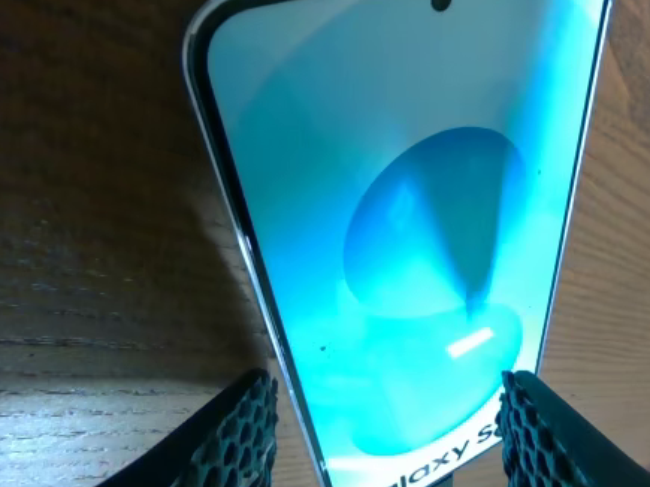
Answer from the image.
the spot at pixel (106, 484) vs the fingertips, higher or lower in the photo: lower
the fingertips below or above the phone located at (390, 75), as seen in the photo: below
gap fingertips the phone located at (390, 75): 61 mm
